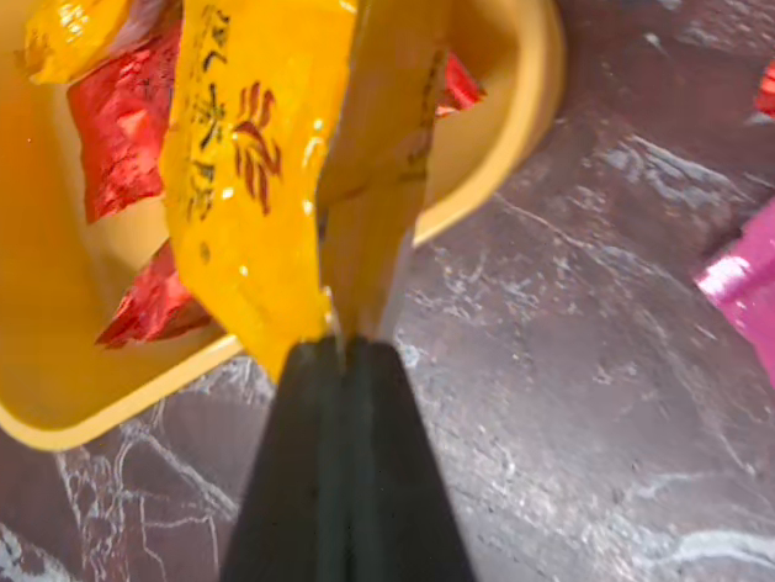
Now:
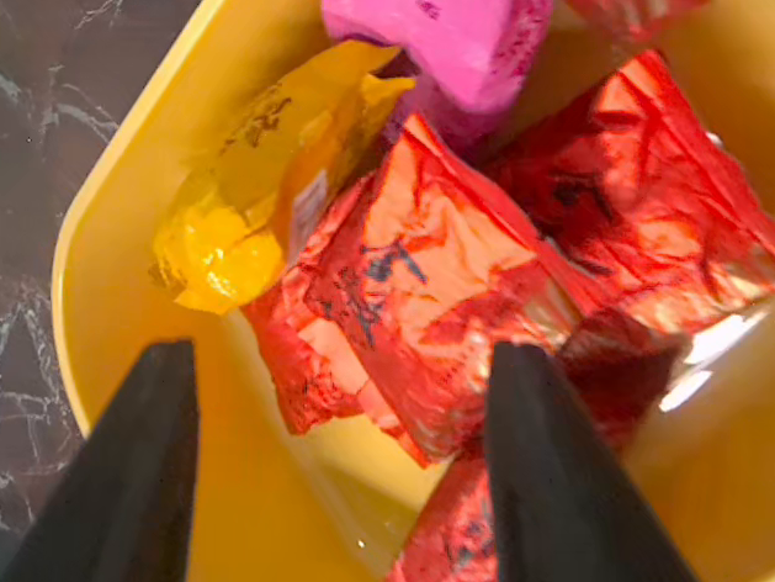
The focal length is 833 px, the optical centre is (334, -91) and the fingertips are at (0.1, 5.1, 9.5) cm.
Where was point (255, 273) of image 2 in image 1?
[105, 21]
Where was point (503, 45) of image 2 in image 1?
out of view
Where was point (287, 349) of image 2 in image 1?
[104, 137]
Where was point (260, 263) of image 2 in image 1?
[110, 14]
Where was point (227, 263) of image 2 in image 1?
[83, 17]
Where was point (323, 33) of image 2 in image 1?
out of view
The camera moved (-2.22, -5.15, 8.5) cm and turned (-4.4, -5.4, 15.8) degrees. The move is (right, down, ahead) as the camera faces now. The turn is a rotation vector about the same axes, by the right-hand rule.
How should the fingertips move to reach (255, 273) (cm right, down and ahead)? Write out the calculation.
Match in image 1: (105, 21)
Lens distortion: small
Corrected for the turn = (105, 21) rotated by (4.4, 5.4, -15.8) degrees = (217, 1)
Disparity in y = 1 - 273 = -272 px
Pixels from centre = 1 - (-91) = 92 px
Depth = (focal length * move down - pixels from centre * move ahead) / disparity = (833 * (-5.15) - 92 * 8.5) / (-272) = (-4289.95 - 782) / (-272) = -5071.95 / (-272) = 18.6 cm
Right of the camera ≈ -1.8 cm
Down from the camera ≈ 7.6 cm
Offset = (right, down, depth) - fingertips = (-1.8, 7.6, 18.6) - (0.1, 5.1, 9.5) = (-1.9, 2.5, 9.1) cm
Would closing now pinch that exact spot? no
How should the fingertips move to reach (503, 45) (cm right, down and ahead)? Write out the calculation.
Match in image 1: out of view, so can't triangulate
Estimated depth ≈ 17.5 cm
Right of the camera ≈ 3.6 cm
Down from the camera ≈ 2.7 cm
Offset = (right, down, depth) - fingertips = (3.6, 2.7, 17.5) - (0.1, 5.1, 9.5) = (3.5, -2.4, 8.0) cm
Would closing now pinch that exact spot? no
